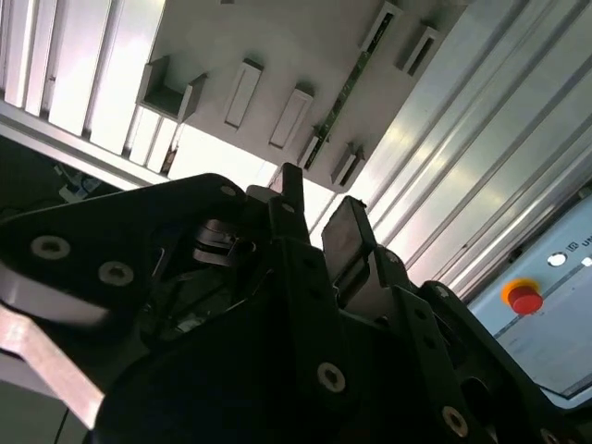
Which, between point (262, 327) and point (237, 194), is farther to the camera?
point (237, 194)

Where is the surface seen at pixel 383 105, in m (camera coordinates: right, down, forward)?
(0.076, -0.098, 0.315)

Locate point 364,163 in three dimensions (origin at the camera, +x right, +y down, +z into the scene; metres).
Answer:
(0.061, -0.049, 0.321)

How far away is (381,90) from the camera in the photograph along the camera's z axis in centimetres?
30.8

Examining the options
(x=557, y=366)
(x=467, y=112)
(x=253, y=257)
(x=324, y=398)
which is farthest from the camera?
(x=557, y=366)

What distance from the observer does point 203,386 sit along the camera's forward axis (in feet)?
0.203

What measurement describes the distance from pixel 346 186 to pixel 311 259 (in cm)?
24.7

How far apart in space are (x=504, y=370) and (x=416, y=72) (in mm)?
242

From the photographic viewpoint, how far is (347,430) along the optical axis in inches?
2.53

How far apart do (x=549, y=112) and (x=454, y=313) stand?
296mm

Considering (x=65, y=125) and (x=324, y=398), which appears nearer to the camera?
(x=324, y=398)

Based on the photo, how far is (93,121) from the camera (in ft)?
1.133

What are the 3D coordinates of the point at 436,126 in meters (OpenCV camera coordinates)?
(0.128, -0.084, 0.330)

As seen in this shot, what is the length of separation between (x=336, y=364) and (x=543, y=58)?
339mm

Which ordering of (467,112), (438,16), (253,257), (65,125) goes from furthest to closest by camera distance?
(65,125) → (467,112) → (438,16) → (253,257)

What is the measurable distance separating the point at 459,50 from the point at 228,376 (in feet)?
1.048

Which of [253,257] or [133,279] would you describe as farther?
[253,257]

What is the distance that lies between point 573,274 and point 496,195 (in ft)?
0.375

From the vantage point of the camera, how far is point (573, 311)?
15.59 inches

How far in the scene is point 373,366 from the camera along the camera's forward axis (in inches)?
3.21

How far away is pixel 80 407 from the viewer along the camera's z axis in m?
0.064

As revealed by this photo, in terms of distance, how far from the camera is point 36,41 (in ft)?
1.013

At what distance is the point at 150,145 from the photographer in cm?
35.5
